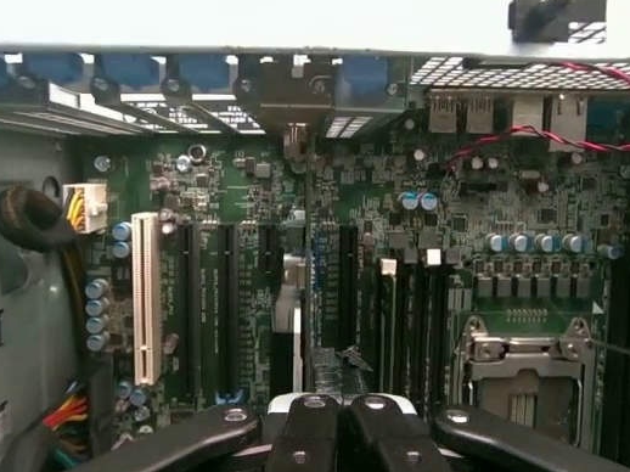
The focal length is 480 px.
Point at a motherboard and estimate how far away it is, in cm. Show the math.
Location: (400, 258)
Endpoints: (87, 263), (609, 275)
Apparent size = √((609 - 87)² + (275 - 263)²) = 522 px
Physical size ≈ 27.3 cm
Depth = focal length · physical size / apparent size = 480 · 27.3 / 522 = 25.1 cm
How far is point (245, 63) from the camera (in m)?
0.131
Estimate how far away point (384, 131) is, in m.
0.243
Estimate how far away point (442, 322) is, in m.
0.248
